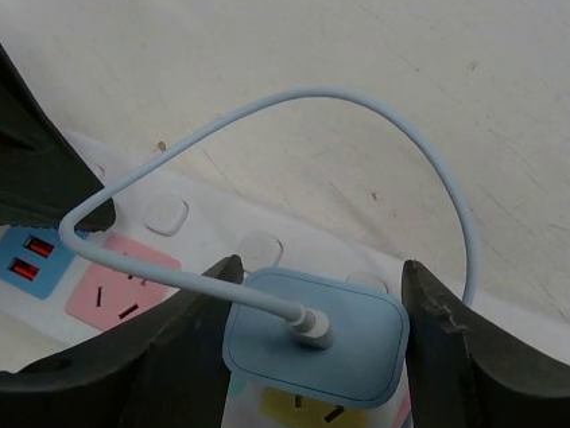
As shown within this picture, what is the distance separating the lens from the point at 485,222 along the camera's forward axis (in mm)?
212

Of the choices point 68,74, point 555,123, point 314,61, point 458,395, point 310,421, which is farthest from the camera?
point 68,74

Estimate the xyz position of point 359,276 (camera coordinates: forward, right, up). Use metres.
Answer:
(0.189, 0.027, -0.023)

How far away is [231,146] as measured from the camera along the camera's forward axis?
10.03 inches

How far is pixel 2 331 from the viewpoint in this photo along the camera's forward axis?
0.791ft

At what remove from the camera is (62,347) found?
231mm

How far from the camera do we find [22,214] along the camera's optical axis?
157 millimetres

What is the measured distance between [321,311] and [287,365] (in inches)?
0.55

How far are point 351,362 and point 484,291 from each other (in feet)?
0.363

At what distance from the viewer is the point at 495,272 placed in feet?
0.666

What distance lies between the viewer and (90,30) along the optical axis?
0.306 metres

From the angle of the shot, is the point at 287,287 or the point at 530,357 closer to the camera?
the point at 530,357

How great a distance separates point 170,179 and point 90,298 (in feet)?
0.176

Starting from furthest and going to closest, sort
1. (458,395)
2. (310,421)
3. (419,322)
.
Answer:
(310,421) → (419,322) → (458,395)

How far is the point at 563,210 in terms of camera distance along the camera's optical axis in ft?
0.678

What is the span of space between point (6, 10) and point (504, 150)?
0.295 meters

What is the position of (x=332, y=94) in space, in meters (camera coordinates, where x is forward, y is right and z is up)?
(0.253, 0.023, 0.057)

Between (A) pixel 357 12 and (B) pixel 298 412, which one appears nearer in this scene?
(B) pixel 298 412

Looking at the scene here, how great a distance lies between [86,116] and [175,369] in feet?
0.723

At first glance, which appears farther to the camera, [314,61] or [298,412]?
[314,61]

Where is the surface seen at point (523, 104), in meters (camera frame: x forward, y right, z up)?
(0.230, 0.109, 0.050)

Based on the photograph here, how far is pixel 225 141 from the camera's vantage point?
25.6 cm

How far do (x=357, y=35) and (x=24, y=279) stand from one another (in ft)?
0.611
